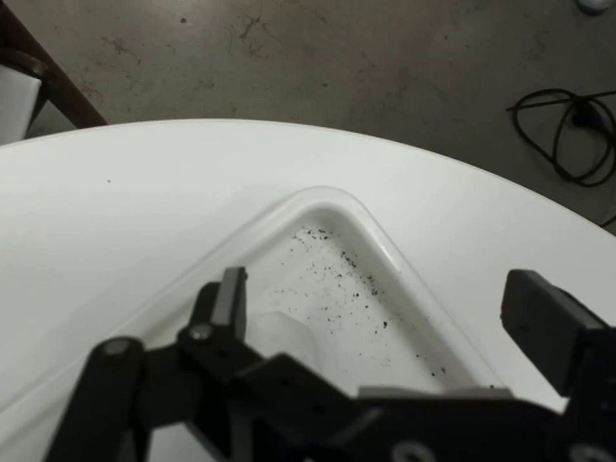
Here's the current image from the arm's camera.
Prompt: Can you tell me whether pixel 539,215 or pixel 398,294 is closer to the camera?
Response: Pixel 398,294

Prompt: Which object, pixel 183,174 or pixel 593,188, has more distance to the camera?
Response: Pixel 593,188

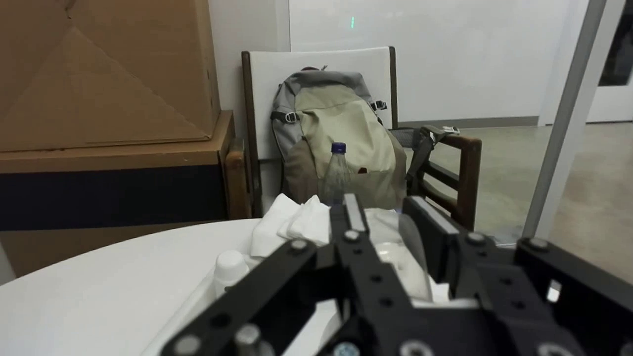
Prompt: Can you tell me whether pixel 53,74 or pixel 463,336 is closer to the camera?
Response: Pixel 463,336

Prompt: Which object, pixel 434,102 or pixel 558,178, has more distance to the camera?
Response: Pixel 434,102

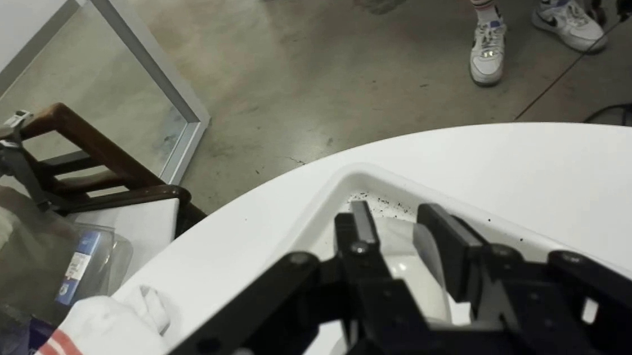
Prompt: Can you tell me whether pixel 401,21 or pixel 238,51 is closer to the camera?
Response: Pixel 401,21

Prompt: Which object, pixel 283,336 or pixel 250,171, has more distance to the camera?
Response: Pixel 250,171

